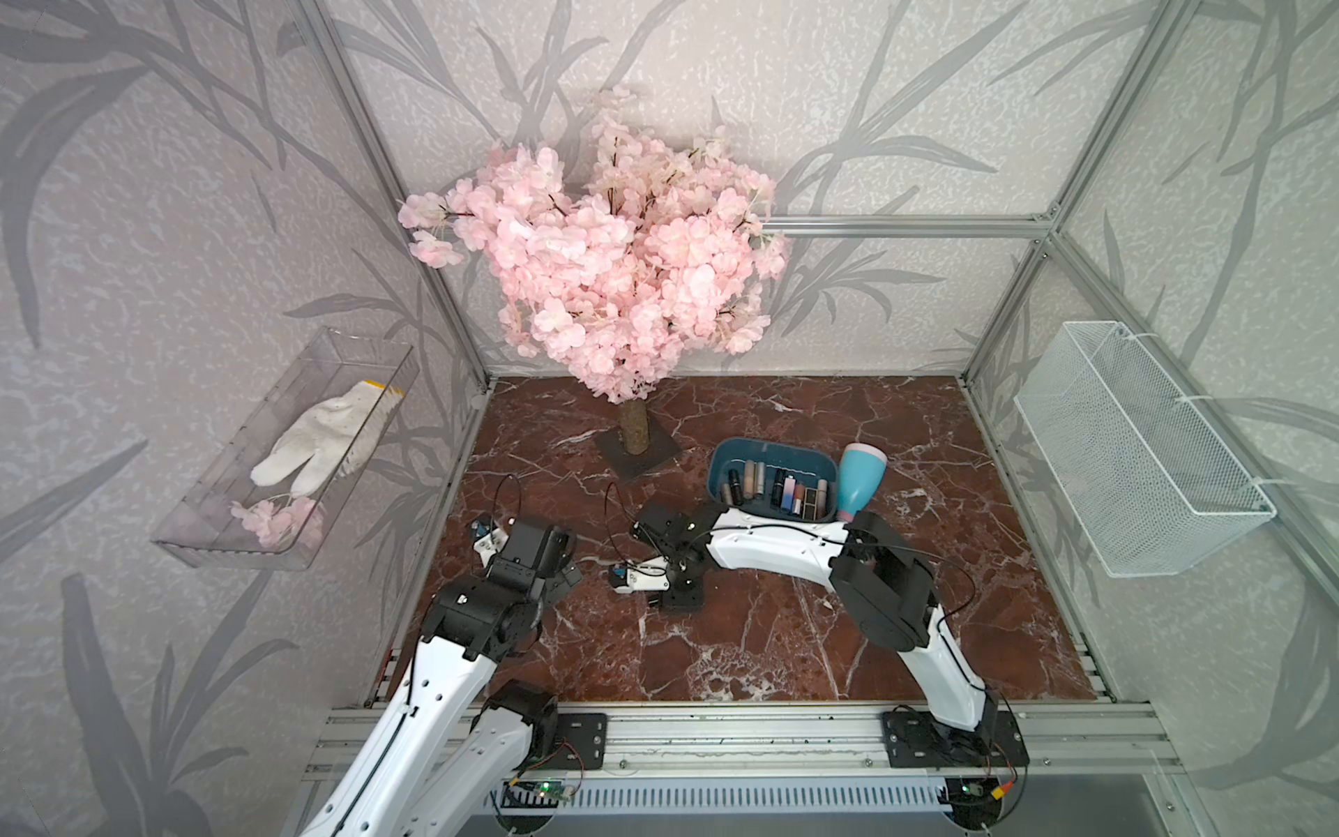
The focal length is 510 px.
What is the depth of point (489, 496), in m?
1.026
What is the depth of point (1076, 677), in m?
0.813
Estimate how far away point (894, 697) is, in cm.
79.2
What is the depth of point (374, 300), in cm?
88.7
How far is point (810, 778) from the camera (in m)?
0.731
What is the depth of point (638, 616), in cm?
87.2
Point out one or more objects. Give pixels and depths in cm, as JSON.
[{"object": "pink flower sprig", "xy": [289, 523], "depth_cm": 60.9}, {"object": "white work glove", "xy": [331, 438], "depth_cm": 68.6}, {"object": "aluminium front rail", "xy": [650, 743], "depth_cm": 76.2}, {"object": "pink cherry blossom tree", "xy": [664, 252], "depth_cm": 67.5}]
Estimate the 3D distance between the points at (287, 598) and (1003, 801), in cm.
102.5
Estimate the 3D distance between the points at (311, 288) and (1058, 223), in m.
1.249
